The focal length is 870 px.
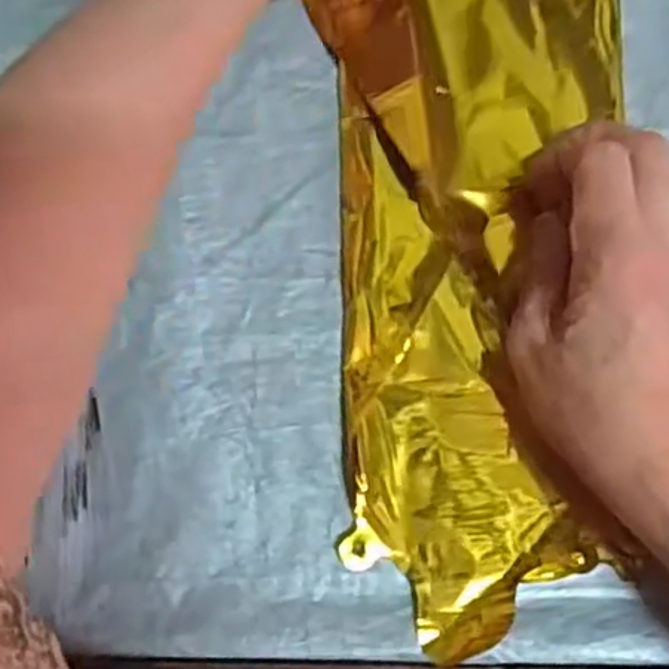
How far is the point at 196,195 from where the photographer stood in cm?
40.6

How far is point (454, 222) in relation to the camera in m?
0.398

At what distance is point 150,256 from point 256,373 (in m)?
0.070

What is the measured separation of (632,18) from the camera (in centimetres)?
42.6

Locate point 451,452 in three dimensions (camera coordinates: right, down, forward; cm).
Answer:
(5.0, 5.3, 37.4)

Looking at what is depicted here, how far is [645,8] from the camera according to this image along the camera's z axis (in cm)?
42.7

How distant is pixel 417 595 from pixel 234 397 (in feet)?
0.383

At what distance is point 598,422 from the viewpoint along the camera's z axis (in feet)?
1.095

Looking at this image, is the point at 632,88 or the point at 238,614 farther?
the point at 632,88

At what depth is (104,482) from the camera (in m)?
0.369

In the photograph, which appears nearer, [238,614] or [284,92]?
[238,614]

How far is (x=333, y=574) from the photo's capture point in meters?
0.362

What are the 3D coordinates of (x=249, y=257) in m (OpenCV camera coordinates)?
(-0.039, -0.032, 0.400)

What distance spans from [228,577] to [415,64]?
24.2 centimetres

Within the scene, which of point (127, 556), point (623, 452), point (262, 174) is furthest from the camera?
point (262, 174)

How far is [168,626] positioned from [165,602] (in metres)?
0.010

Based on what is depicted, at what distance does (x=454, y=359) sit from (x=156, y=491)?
0.468 feet

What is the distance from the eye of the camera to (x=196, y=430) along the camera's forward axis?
1.246 feet

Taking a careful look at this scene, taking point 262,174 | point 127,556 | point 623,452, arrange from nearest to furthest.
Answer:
point 623,452 → point 127,556 → point 262,174

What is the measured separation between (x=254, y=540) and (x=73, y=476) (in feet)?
0.269

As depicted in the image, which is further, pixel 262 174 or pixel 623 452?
pixel 262 174

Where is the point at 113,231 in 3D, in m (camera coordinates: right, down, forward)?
(-0.069, -0.030, 0.277)

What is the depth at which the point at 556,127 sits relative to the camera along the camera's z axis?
41.4cm
